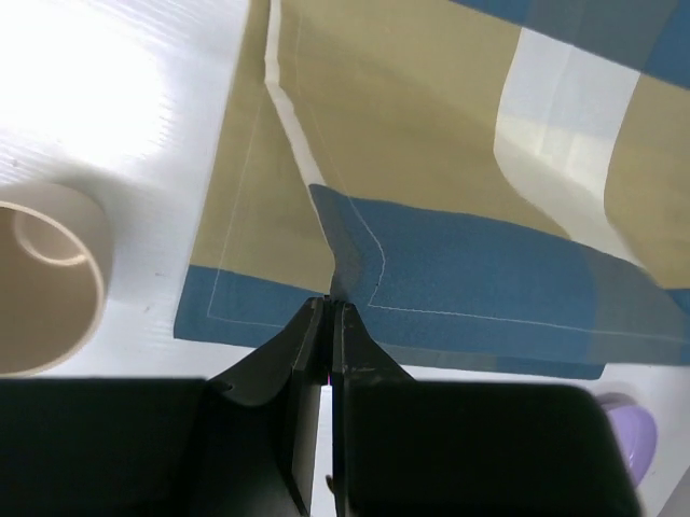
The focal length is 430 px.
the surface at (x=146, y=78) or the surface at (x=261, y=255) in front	The surface at (x=146, y=78)
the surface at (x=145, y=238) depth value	273 millimeters
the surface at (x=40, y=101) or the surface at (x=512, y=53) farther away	The surface at (x=512, y=53)
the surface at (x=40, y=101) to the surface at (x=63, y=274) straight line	100 millimeters
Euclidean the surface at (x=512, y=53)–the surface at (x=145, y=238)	295 millimeters
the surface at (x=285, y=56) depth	266 millimeters
